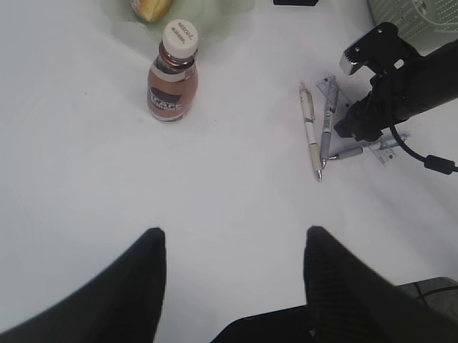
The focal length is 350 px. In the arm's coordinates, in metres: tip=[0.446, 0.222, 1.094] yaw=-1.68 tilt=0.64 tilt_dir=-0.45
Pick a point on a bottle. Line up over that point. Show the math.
Bottle: at (172, 76)
Where the gripper would land: (166, 244)
Gap right in the image ≈ -0.010 m
Gap up in the image ≈ 0.169 m
Image right, in the arm's axes = (cos(yaw), sin(yaw)) = (cos(-1.68), sin(-1.68)) = (-0.109, -0.994)
Image up, in the arm's axes = (-sin(yaw), cos(yaw)) = (0.994, -0.109)
Move = gap right · image right + gap up · image up = -0.010 · (-0.109, -0.994) + 0.169 · (0.994, -0.109) = (0.169, -0.008) m
New position = tip + move = (0.446, 0.222) + (0.169, -0.008) = (0.615, 0.214) m
Length of the move = √(0.169² + (-0.008)²) = 0.169 m
Already lined up (within 0.02 m)? 0.169 ≥ 0.02, so no
